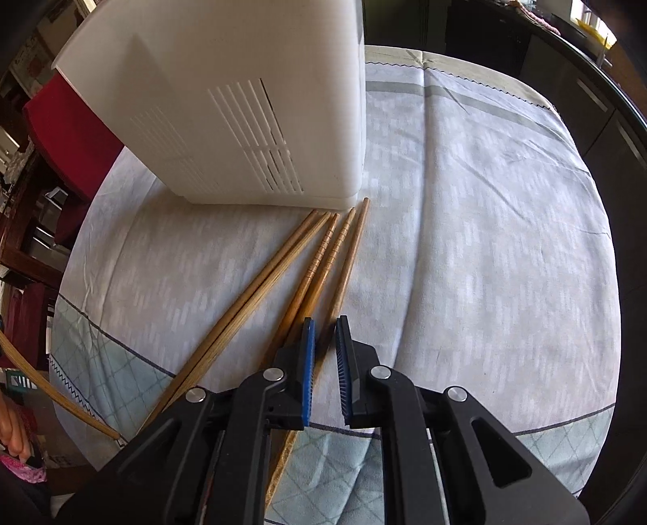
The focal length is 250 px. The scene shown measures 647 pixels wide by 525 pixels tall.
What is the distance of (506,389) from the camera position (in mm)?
102

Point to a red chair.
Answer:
(69,133)

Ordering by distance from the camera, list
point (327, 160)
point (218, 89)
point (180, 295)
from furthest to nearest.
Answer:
point (180, 295), point (327, 160), point (218, 89)

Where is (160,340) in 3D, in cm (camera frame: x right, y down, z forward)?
(-11.1, 5.1, 14.1)

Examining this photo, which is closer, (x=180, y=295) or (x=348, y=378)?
(x=348, y=378)

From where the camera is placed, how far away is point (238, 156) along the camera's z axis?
11.0 centimetres

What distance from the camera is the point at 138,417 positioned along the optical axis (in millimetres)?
123

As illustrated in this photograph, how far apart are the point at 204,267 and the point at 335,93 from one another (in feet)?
0.43

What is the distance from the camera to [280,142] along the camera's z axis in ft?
0.32

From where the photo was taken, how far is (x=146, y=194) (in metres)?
0.19

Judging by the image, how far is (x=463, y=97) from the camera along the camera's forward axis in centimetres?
18.0

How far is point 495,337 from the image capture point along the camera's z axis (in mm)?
113

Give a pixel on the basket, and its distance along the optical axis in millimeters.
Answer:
(243, 80), 66 millimeters

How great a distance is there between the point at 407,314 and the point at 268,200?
0.11 meters

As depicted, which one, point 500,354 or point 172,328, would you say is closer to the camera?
point 500,354

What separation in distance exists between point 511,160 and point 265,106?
0.20m

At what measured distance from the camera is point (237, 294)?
0.473 ft

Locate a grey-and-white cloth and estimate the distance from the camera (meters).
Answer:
[485,202], 0.140 meters

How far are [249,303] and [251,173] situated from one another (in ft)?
0.24

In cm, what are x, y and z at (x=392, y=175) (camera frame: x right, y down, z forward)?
(4.8, -6.2, 15.6)
